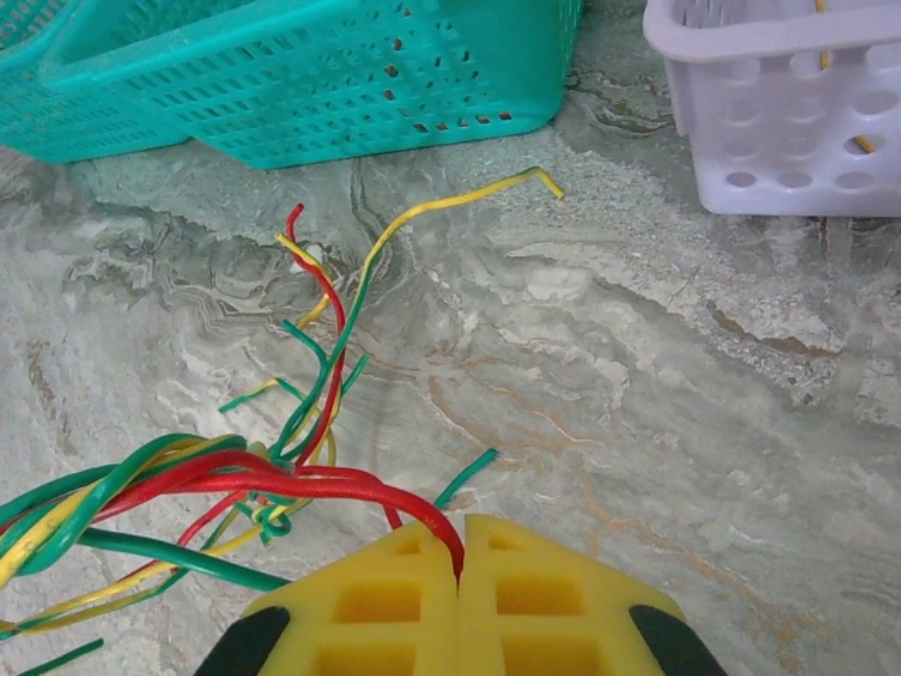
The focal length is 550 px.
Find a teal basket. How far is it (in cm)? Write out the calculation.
Location: (283, 83)
Endpoints: (48, 84), (563, 84)
Span in the image = 563 - 48 = 515 px
Actual span ~ 22.9 cm
Distance from the camera = focal length * actual span / span in the image = 550 * 22.9 / 515 = 24.5 cm
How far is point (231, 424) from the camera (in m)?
0.25
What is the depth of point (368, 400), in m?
0.23
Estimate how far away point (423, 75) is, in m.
0.21
